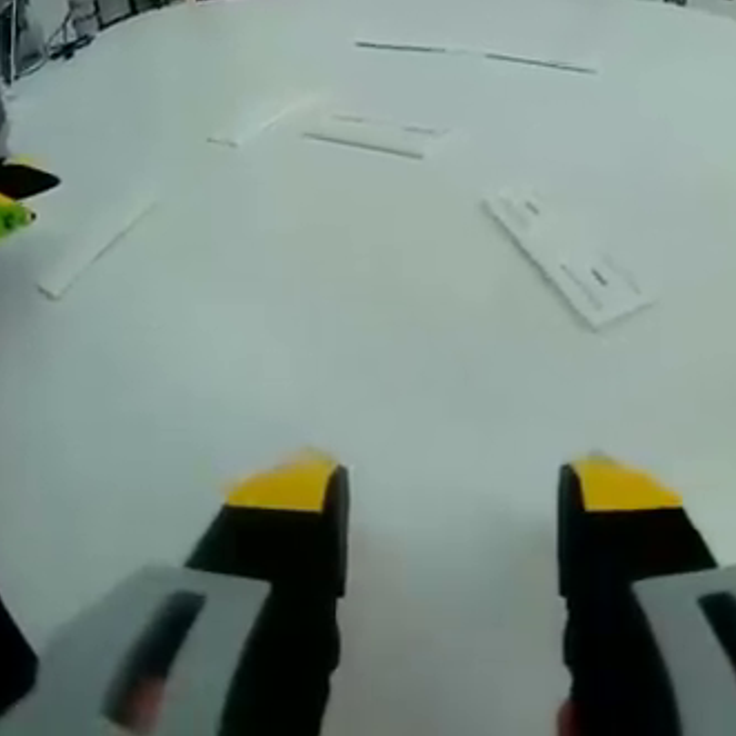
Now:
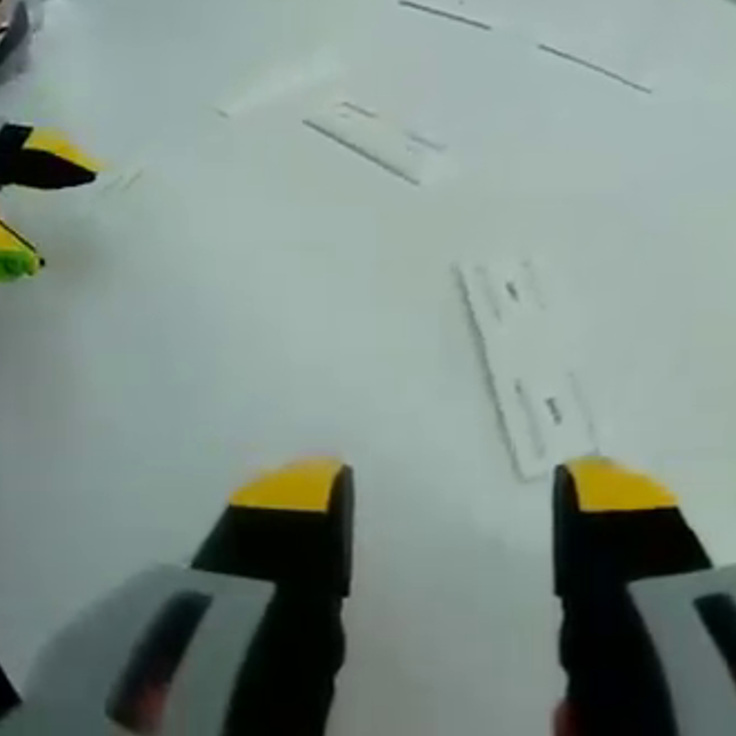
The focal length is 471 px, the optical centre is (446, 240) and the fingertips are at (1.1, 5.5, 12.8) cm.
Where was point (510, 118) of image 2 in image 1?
[485, 105]
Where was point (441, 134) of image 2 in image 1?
[431, 123]
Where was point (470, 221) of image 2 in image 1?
[479, 172]
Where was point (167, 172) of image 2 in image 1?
[185, 196]
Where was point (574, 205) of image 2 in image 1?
[560, 149]
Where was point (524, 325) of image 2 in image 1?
[550, 227]
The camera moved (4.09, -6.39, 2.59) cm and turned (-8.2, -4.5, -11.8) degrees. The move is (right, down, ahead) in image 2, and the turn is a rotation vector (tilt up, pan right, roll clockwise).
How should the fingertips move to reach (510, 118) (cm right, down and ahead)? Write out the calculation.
Same point in image 1: (485, 105)
Lens distortion: small
Corrected for the turn = (485, 105) rotated by (8.2, 4.5, 11.8) degrees = (561, 42)
Disparity in y = 42 - 118 = -76 px
Pixels from centre = 42 - 240 = -198 px
Depth = (focal length × move down - pixels from centre × move ahead) / disparity = (471 × (-6.39) - (-198) × 2.59) / (-76) = (-3009.69 - (-512.82)) / (-76) = -2496.87 / (-76) = 32.9 cm
Right of the camera ≈ 4.6 cm
Down from the camera ≈ -8.7 cm
Offset = (right, down, depth) - fingertips = (4.6, -8.7, 32.9) - (1.1, 5.5, 12.8) = (3.5, -14.2, 20.1) cm
Is that point where the fingertips would close? no
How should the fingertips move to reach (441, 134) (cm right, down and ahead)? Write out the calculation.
Same point in image 1: (431, 123)
Lens distortion: small
Corrected for the turn = (431, 123) rotated by (8.2, 4.5, 11.8) degrees = (501, 52)
Disparity in y = 52 - 134 = -82 px
Pixels from centre = 52 - 240 = -188 px
Depth = (focal length × move down - pixels from centre × move ahead) / disparity = (471 × (-6.39) - (-188) × 2.59) / (-82) = (-3009.69 - (-486.92)) / (-82) = -2522.77 / (-82) = 30.8 cm
Right of the camera = (x - centre x) × depth / focal length = (441 - 446) × 30.8 / 471 = -0.3 cm
Down from the camera = (y - centre y) × depth / focal length = (134 - 240) × 30.8 / 471 = -6.9 cm
Offset = (right, down, depth) - fingertips = (-0.3, -6.9, 30.8) - (1.1, 5.5, 12.8) = (-1.4, -12.4, 18.0) cm
Is that point where the fingertips would close? no
